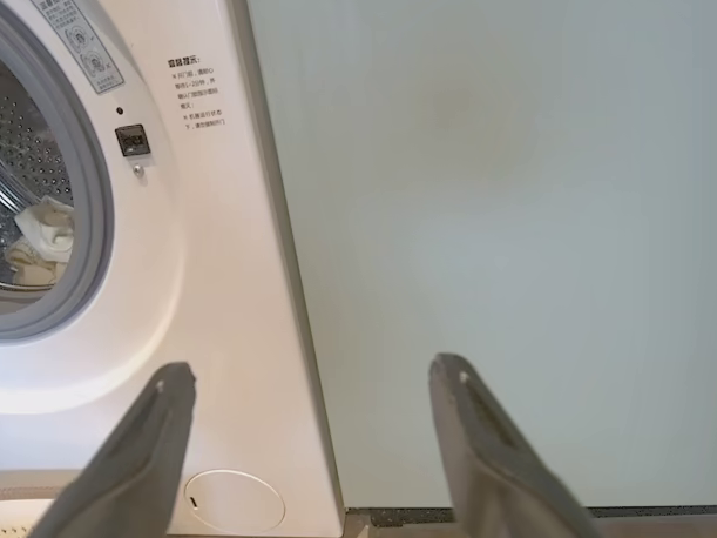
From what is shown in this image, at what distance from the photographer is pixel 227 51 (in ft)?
1.187

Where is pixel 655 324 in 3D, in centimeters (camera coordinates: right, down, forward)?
(22.6, 4.3, 45.1)

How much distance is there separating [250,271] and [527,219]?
0.208 meters

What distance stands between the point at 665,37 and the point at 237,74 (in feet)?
0.848

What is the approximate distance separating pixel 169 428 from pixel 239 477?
0.527m

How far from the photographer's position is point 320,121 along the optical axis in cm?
38.4

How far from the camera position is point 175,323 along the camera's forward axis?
1.554 ft

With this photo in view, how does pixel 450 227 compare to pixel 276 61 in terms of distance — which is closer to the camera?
pixel 276 61

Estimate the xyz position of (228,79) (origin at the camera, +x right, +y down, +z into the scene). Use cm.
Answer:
(-8.5, -12.2, 37.0)

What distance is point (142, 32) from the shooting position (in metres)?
0.358

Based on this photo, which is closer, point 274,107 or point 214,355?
point 274,107

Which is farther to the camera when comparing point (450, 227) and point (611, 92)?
point (450, 227)

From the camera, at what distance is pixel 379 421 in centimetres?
51.6

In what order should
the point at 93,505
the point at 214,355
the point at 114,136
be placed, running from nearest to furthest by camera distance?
1. the point at 93,505
2. the point at 114,136
3. the point at 214,355

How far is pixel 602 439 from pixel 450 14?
380 millimetres

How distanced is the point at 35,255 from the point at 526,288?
0.554 m

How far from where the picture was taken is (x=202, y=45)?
0.361 m

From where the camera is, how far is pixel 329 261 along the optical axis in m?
0.436

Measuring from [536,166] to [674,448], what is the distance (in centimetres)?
30.3

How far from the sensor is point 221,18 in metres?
0.352

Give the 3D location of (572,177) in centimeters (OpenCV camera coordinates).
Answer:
(14.1, -6.0, 39.6)

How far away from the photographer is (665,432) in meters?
0.506

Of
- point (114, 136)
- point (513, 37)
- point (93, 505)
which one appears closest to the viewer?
point (93, 505)
